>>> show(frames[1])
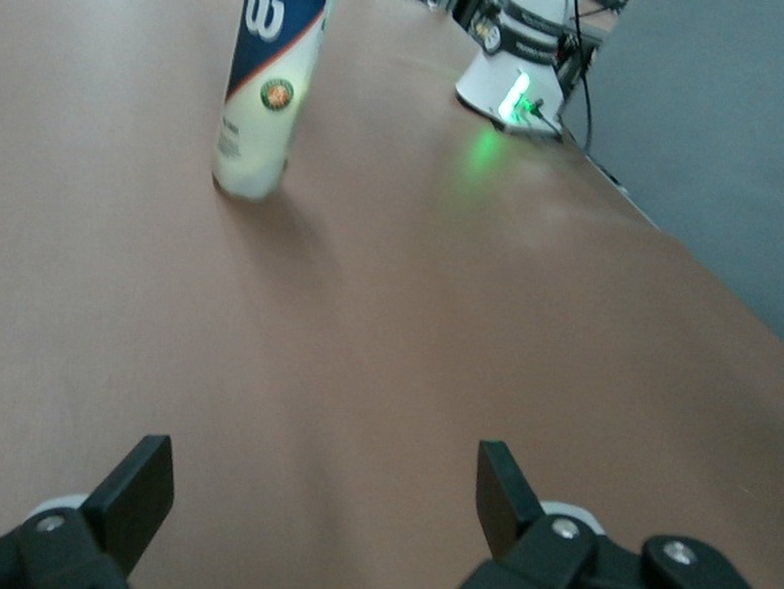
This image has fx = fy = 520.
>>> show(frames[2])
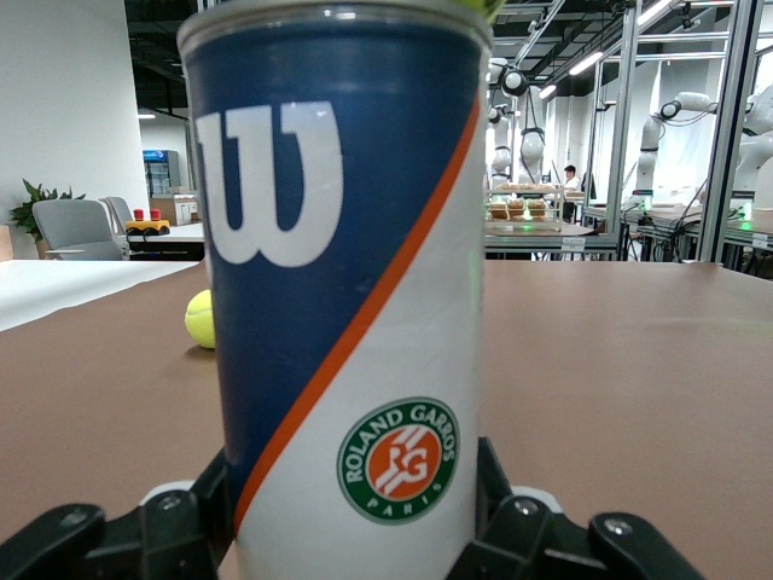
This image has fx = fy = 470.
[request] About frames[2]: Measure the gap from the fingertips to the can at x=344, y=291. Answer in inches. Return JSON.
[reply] {"result_in": 3.6}
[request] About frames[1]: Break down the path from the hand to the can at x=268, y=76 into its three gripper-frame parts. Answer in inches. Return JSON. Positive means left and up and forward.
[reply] {"left_in": 2.7, "up_in": 8.0, "forward_in": 11.7}
